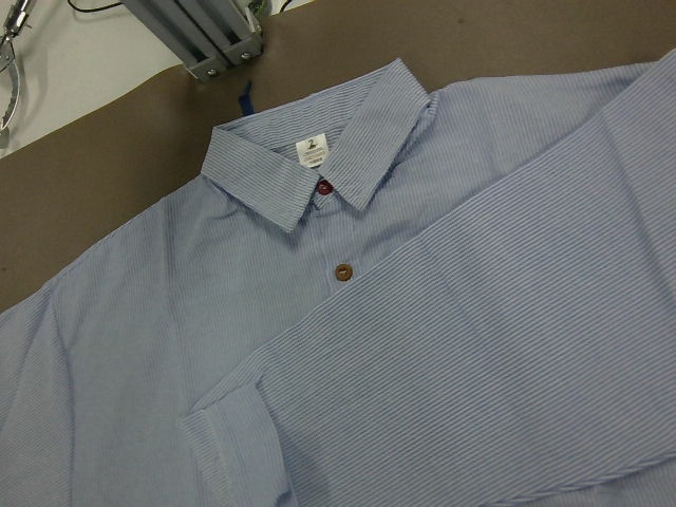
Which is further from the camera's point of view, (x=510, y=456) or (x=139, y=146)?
(x=139, y=146)

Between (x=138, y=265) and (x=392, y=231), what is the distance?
222 mm

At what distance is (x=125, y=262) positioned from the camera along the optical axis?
1.396 feet

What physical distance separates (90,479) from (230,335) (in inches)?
6.55

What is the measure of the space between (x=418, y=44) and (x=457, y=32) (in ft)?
0.101

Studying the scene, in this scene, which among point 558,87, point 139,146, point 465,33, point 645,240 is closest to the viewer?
point 645,240

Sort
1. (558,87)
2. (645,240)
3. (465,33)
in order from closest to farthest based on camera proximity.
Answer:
(645,240) → (558,87) → (465,33)

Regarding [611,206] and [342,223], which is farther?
[342,223]

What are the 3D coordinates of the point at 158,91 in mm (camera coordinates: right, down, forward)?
(-166, -148, 449)

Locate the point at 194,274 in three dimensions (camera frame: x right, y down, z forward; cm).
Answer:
(-11.9, 1.8, 40.3)

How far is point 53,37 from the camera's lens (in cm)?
65.5

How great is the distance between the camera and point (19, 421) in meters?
0.424

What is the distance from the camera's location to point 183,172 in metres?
0.426

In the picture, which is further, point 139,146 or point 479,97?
point 139,146

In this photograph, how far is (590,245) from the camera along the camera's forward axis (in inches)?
12.38

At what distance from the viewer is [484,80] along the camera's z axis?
36.0 cm

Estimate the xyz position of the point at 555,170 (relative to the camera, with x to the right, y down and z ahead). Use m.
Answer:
(0.146, -0.055, 0.330)

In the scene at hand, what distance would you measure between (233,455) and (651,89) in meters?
0.374

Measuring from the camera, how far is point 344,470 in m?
0.332

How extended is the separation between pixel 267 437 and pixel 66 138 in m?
0.346

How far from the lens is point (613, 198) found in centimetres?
31.4

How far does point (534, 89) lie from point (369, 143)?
0.124 metres

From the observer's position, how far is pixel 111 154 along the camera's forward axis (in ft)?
1.484
